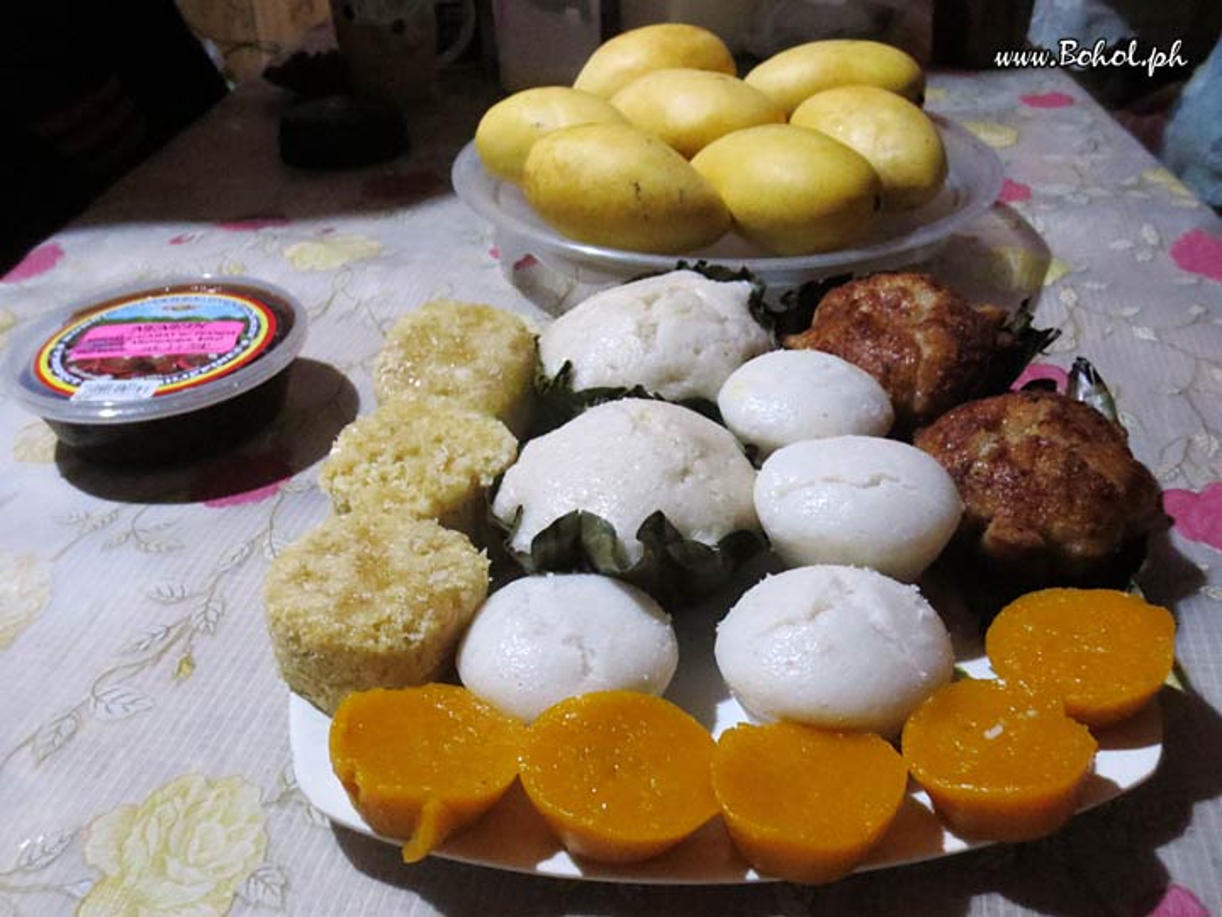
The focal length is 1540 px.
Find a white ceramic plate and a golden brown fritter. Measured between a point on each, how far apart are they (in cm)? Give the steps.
White ceramic plate: pixel (710, 846), depth ≈ 43.3 cm
Golden brown fritter: pixel (1044, 488), depth ≈ 50.8 cm
Offset across the image ≈ 15.2 cm
Depth offset = 50.8 - 43.3 = 7.5 cm
Total distance = √(offset across the image² + depth offset²) = √(15.2² + 7.5²) = 16.9 cm
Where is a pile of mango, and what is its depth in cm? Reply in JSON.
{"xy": [720, 145], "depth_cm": 70.5}
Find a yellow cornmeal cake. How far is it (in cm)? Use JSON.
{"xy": [370, 605], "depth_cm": 46.6}
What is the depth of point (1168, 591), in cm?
54.2
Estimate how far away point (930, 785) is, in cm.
43.1
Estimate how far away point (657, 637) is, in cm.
47.2
